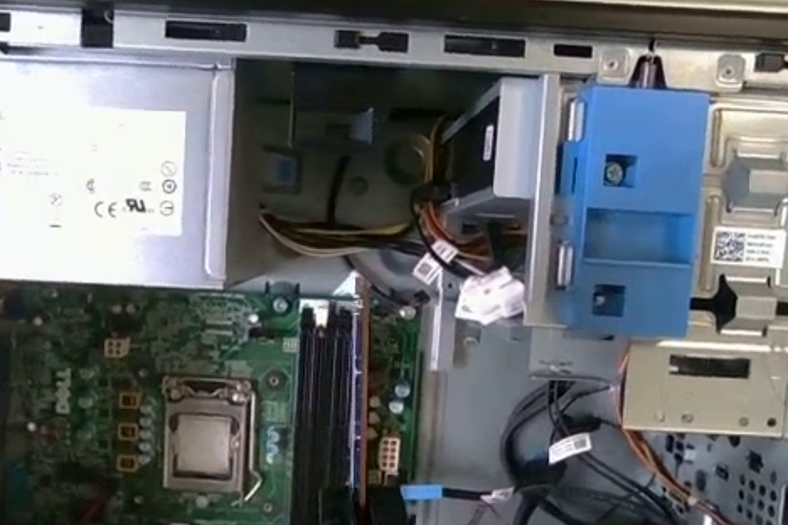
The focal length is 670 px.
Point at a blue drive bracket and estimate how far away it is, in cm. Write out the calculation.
Position in the image: (633, 165)
Endpoints: (616, 336), (639, 89)
Apparent size = sqrt((639 - 616)**2 + (336 - 89)**2) = 248 px
Physical size ~ 8.1 cm
Distance = focal length * physical size / apparent size = 670 * 8.1 / 248 = 21.9 cm
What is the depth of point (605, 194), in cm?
21.8
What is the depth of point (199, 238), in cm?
23.3
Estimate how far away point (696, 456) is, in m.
0.355
